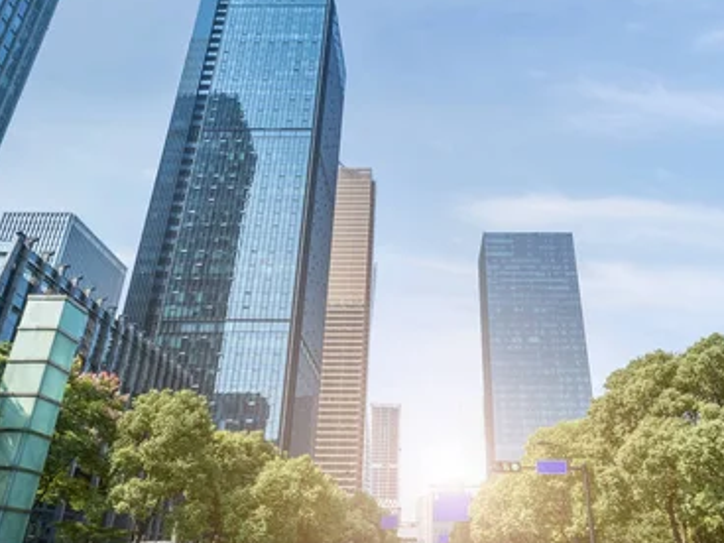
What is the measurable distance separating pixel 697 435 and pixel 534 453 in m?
17.3

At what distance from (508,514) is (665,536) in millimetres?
11881

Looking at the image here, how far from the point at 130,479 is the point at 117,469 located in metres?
1.12

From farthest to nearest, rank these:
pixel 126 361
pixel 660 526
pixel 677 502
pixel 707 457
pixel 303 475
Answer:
pixel 126 361
pixel 303 475
pixel 660 526
pixel 677 502
pixel 707 457

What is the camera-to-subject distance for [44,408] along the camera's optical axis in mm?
24343

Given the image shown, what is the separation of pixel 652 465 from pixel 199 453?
24.4 meters

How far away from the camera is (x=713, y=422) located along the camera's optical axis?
2266 cm

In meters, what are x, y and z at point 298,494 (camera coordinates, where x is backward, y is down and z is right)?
(-38.05, 15.87, -4.32)

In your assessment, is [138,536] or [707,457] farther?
[138,536]

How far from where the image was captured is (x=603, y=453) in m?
32.0

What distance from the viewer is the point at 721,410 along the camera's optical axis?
78.2 ft

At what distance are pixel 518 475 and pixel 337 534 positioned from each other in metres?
23.2

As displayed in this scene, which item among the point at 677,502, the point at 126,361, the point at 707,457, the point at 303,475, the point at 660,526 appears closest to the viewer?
the point at 707,457

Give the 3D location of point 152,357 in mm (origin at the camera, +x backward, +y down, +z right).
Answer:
(-70873, 10959, -25833)

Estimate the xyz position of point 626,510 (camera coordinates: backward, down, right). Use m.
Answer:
(-29.75, 14.31, 15.90)

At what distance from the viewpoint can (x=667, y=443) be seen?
81.3 feet

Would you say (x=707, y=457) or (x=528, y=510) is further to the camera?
(x=528, y=510)

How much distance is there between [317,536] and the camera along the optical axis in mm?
50037

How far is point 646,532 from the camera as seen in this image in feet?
110

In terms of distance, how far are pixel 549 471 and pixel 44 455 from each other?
23.7 meters

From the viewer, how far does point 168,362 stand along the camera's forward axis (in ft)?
246

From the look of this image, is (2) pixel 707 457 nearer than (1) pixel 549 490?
Yes

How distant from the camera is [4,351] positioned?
94.1 feet
